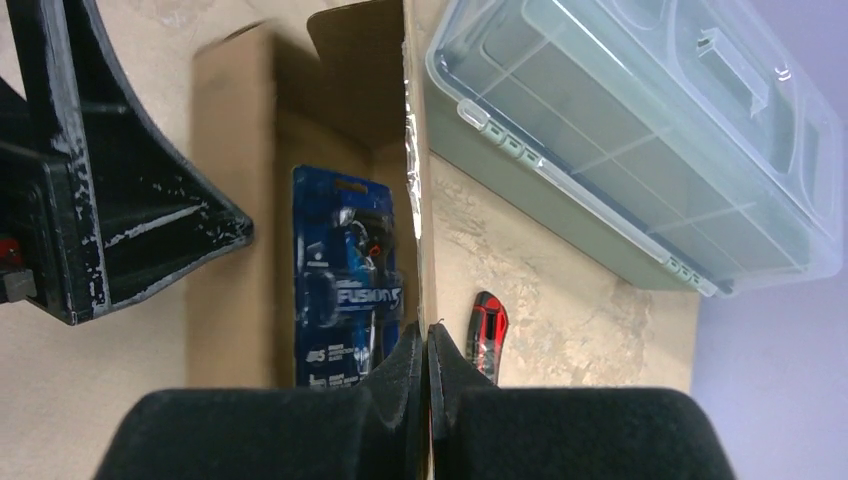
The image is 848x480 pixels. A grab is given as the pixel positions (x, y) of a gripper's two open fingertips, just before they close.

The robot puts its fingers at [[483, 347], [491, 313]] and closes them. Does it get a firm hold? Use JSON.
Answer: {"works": false, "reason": "too_narrow"}

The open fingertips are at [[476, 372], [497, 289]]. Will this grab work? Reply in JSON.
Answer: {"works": true}

